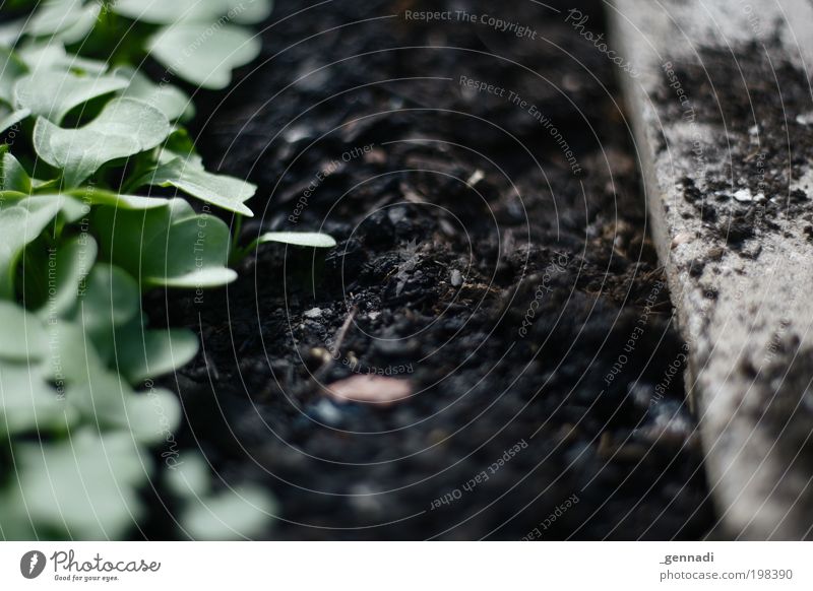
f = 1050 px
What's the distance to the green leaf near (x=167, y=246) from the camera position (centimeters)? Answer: The green leaf near (x=167, y=246) sits about 16.4 cm away.
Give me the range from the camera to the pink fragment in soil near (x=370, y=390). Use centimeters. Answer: About 16.9 cm from the camera.
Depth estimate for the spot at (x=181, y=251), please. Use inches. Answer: Close to 6.4 in.
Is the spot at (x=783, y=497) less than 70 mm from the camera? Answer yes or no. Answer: No
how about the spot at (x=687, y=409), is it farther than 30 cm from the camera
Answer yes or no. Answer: No
